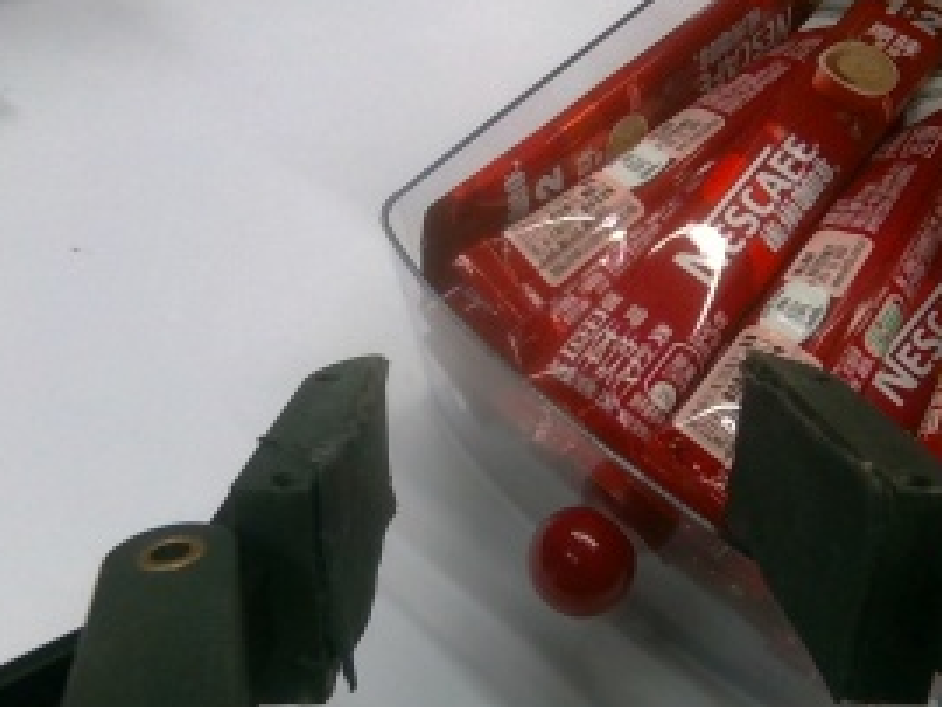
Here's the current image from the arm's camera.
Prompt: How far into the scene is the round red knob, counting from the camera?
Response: Approximately 12 cm.

